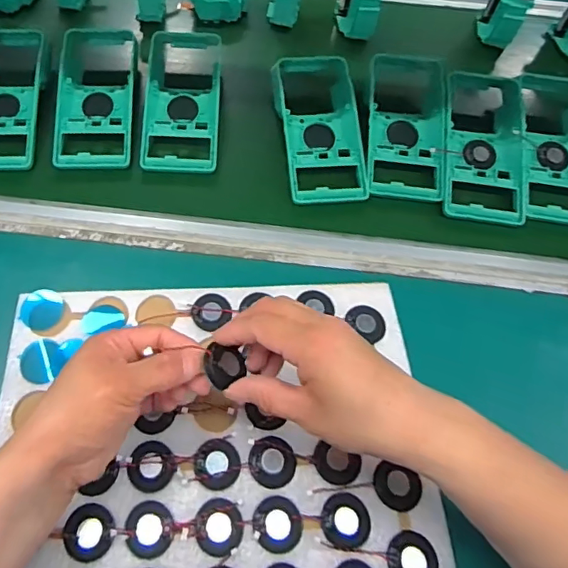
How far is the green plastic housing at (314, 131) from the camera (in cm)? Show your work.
Edges: (308, 58), (330, 204)
Actual size ≈ 16.1 cm
Size in the image = √((330 − 308)² + (204 − 58)²) = 148 px
Focal length ≈ 510 px
Distance from the camera = focal length × actual size / size in the image = 510 × 16.1 / 148 = 55.5 cm
